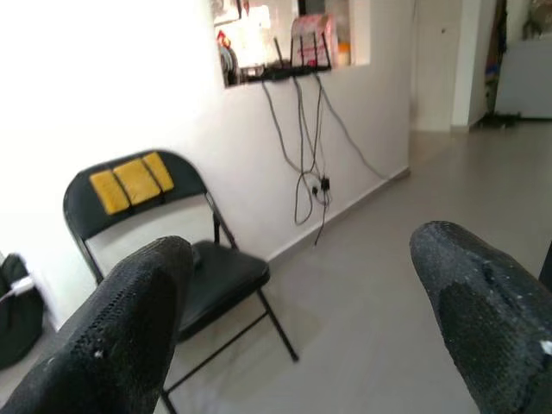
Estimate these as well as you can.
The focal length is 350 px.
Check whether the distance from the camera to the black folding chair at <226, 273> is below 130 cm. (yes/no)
yes
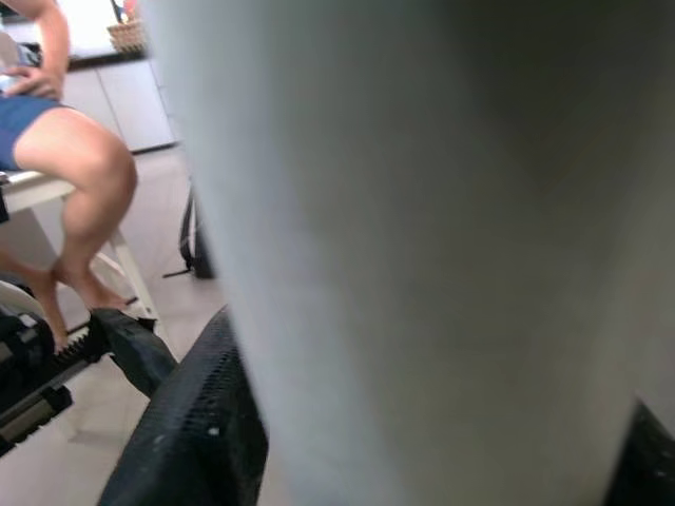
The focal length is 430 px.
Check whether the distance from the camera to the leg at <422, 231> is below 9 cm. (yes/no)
yes
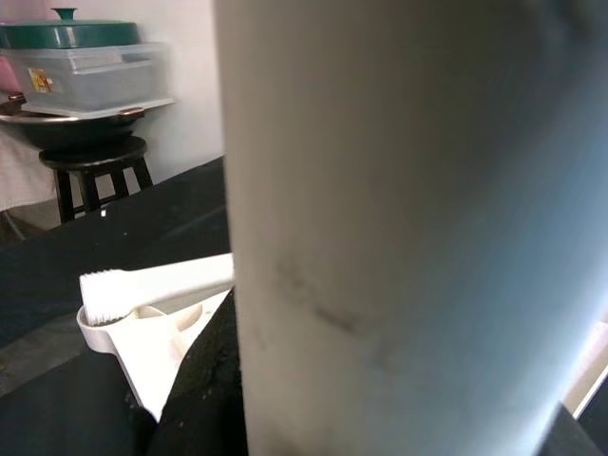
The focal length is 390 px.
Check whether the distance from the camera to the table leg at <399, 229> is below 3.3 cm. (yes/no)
no
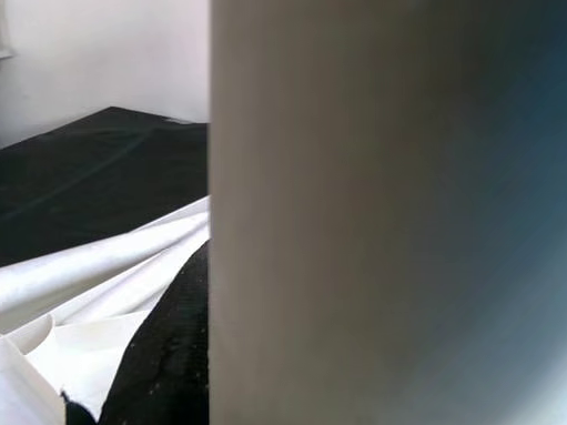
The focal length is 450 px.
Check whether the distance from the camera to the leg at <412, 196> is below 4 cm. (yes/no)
no
